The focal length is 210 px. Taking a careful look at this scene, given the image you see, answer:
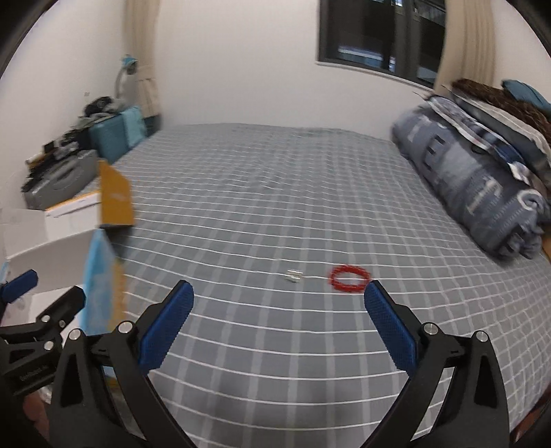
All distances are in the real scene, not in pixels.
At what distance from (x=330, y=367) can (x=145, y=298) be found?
31.7 centimetres

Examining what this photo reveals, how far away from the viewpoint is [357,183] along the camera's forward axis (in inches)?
28.38

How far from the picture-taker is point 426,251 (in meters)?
0.434

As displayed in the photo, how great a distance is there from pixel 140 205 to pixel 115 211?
23.6 centimetres

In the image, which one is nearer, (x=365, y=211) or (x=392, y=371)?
(x=392, y=371)

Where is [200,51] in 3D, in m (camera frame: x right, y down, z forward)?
(-0.461, -0.982, 0.845)

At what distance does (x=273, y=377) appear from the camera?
0.741 feet

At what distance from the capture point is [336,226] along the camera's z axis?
511mm

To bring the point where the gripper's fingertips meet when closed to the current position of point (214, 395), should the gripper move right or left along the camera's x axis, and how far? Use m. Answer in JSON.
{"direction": "left", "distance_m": 0.086}

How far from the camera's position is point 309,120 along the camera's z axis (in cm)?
106.1

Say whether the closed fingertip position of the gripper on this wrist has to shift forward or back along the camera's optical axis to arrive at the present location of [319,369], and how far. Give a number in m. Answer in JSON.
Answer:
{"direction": "forward", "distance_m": 0.106}

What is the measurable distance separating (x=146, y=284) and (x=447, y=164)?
94.2 centimetres

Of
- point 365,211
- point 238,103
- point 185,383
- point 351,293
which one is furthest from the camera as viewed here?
point 238,103

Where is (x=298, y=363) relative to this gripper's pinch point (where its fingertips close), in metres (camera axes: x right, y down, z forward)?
(0.023, 0.153, 0.114)

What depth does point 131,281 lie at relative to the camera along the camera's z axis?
320mm

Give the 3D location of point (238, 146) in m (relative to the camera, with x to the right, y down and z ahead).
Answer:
(-0.194, -0.353, 0.913)

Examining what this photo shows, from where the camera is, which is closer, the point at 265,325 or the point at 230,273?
the point at 265,325

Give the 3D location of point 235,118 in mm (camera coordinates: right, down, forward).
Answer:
(-265, -604, 1092)

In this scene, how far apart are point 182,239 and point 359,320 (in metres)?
0.387

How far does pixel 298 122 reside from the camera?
1.077 m

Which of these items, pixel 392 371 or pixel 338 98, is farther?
pixel 338 98

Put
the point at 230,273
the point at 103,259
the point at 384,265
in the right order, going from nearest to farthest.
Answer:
1. the point at 103,259
2. the point at 230,273
3. the point at 384,265

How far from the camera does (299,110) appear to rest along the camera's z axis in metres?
1.032

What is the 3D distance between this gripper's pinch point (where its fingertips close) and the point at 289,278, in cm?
24.3

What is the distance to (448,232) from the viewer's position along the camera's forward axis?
0.504 metres

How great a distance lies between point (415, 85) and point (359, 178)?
758mm

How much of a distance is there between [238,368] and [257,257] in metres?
0.221
